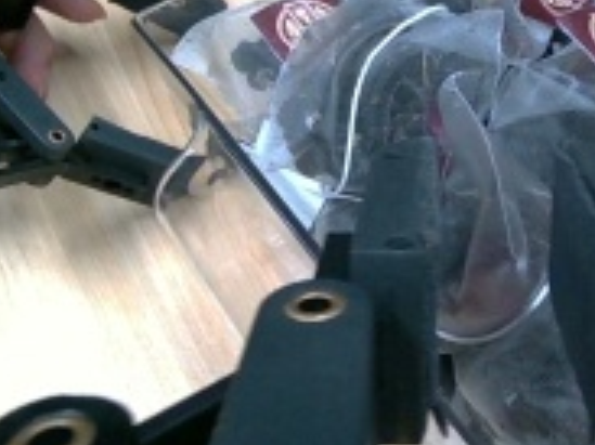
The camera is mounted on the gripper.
Operator: The point at (x=1, y=157) vs the point at (x=95, y=251), which is nearer the lens?
Robot: point at (x=1, y=157)
Operator: quick check: the point at (x=216, y=300) or the point at (x=512, y=34) closer to cam?
Robot: point at (x=512, y=34)
Operator: Compared with the point at (x=310, y=50), is the point at (x=102, y=186) closer to the camera?
Robot: No
Operator: Distance, the point at (x=216, y=300) to the point at (x=512, y=34), in mm?
Robot: 134
Operator: How far does the point at (x=167, y=352) lie from the point of view of this shot, in mm?
Robot: 224
